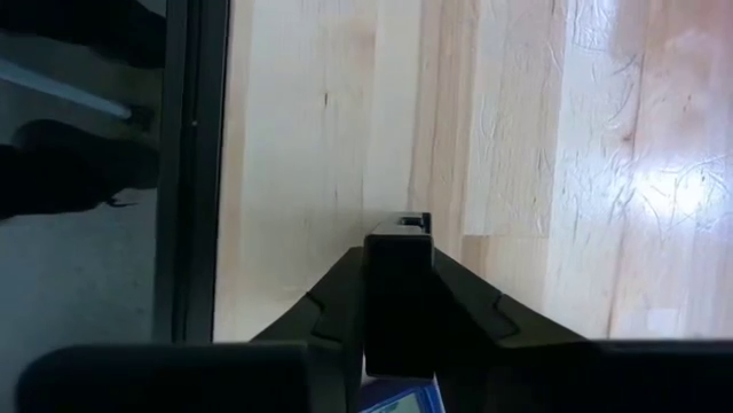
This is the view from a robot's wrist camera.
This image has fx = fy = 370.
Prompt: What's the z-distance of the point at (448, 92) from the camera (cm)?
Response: Estimated at 15.6 cm.

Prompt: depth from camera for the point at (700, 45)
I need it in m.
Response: Looks like 0.187 m.

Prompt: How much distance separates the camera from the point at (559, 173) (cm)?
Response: The point at (559, 173) sits about 17.1 cm away.

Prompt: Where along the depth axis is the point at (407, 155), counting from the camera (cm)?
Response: About 15.4 cm from the camera.

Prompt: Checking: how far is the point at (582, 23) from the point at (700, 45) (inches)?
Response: Best guess: 2.8 in.

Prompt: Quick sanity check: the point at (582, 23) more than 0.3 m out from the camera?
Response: nope

